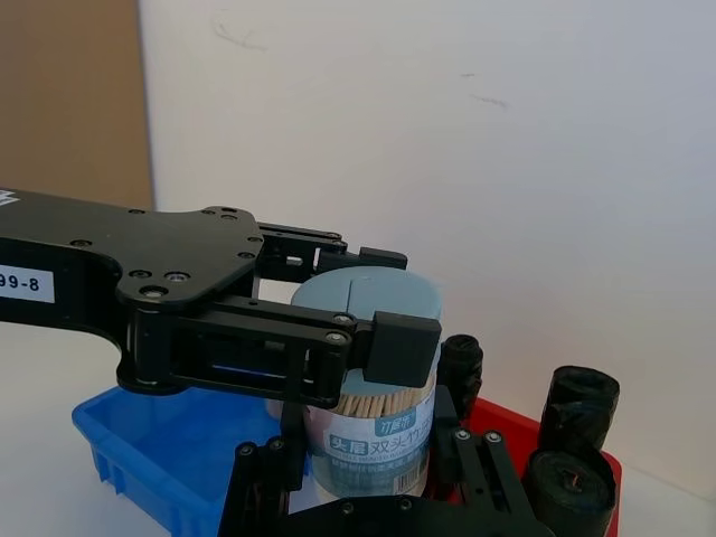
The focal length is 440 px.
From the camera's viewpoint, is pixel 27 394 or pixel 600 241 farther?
pixel 27 394

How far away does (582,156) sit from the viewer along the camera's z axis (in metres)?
0.416

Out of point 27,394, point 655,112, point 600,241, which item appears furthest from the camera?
point 27,394

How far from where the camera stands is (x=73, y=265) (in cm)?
12.6

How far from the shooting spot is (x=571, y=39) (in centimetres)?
39.7

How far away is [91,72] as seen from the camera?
26.22 inches

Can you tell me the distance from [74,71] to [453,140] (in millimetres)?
572

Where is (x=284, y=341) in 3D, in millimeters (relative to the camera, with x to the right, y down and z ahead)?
(-16, 16, 98)

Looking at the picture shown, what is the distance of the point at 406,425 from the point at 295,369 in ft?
0.151

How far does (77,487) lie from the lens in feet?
1.285

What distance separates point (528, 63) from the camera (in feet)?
1.383

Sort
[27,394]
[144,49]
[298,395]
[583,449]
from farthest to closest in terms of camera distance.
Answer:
[144,49], [27,394], [583,449], [298,395]

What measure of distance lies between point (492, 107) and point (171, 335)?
437 millimetres

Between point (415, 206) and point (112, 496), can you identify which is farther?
point (415, 206)

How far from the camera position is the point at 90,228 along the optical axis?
0.135 m

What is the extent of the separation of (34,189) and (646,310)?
2.686ft

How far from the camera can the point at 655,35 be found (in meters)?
0.362

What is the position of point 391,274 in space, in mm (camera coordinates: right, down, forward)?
(11, 2, 142)

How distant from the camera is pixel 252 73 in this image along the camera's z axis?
2.008 feet

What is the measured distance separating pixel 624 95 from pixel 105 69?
711 mm

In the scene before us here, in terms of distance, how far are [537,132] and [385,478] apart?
1.305 feet

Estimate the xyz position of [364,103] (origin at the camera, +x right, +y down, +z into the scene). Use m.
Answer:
(0.009, -0.200, 0.531)

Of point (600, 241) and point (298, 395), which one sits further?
point (600, 241)
